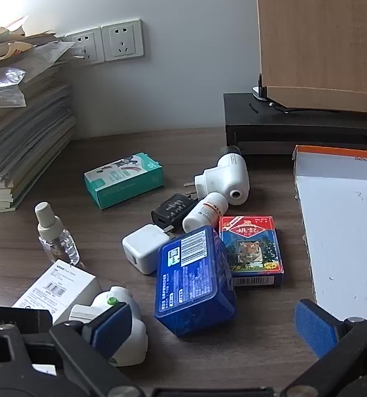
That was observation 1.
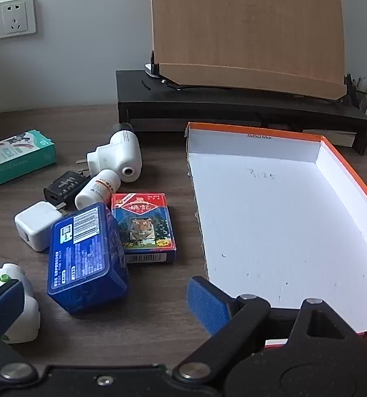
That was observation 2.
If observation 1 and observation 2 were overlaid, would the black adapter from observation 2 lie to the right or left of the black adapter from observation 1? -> left
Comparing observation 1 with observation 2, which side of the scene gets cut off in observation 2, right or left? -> left
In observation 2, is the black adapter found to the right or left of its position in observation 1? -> left
